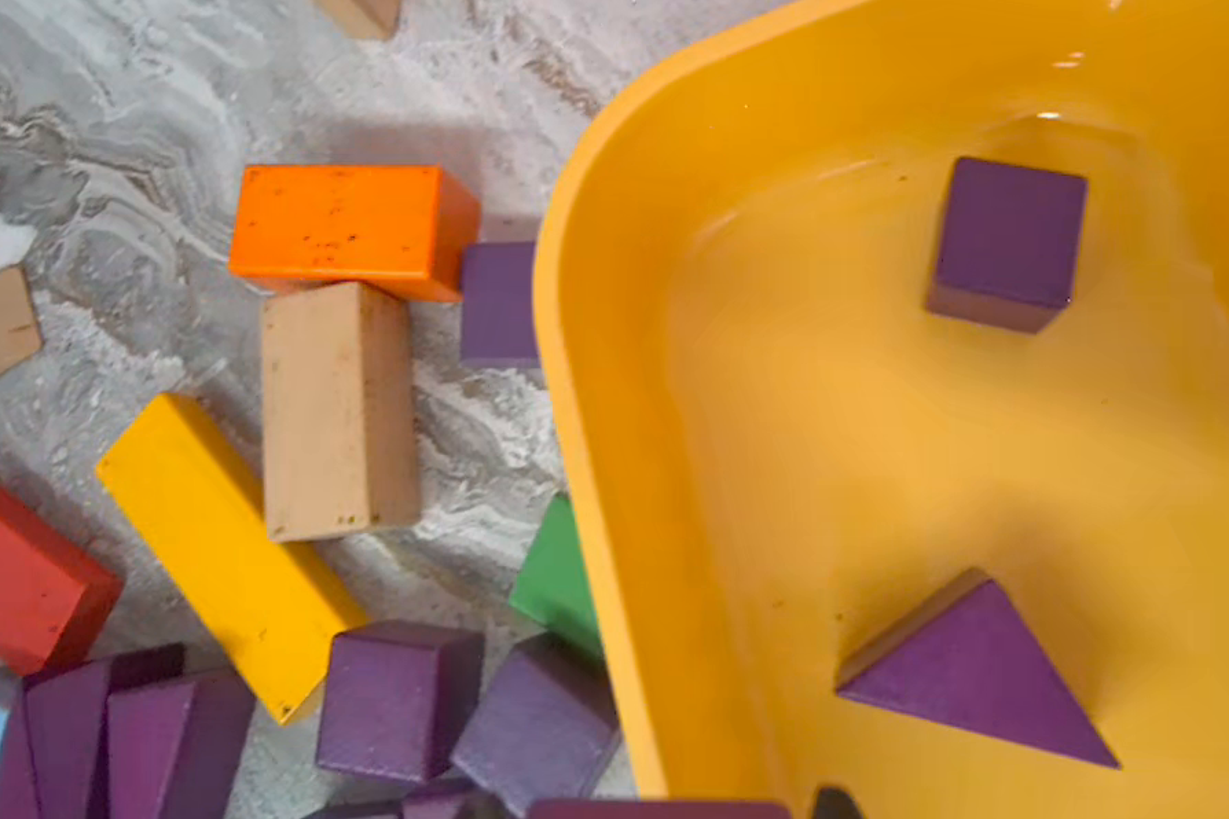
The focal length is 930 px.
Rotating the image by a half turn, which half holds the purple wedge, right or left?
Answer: Left
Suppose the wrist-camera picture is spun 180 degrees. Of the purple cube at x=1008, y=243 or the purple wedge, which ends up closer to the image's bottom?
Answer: The purple cube
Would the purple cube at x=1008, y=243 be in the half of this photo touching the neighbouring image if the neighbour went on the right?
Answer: Yes
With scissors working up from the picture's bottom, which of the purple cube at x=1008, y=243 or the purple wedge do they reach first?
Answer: The purple wedge
